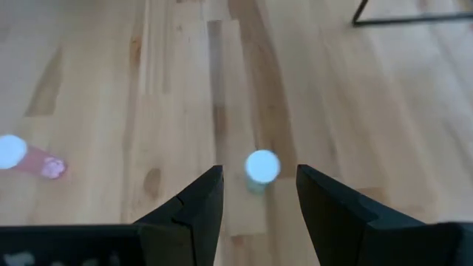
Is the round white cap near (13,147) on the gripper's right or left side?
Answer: The answer is left.
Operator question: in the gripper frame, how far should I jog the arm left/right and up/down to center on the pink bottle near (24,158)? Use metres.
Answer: The alignment correction needed for the pink bottle near (24,158) in the gripper frame is 0.191 metres left and 0.033 metres down.
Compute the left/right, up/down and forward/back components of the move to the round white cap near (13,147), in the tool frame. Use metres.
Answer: Move 0.193 metres left, 0.022 metres down and 0.078 metres forward.
